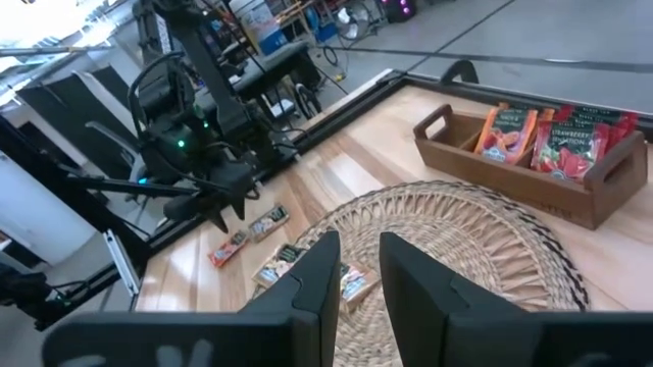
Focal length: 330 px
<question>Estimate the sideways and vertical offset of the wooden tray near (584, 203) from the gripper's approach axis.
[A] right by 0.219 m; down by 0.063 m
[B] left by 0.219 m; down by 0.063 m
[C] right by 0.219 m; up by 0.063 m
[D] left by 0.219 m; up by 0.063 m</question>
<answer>[A]</answer>
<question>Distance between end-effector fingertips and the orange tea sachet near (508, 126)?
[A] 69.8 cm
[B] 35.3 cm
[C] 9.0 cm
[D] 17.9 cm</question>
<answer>[B]</answer>
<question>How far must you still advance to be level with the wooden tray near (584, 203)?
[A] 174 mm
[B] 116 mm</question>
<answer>[A]</answer>
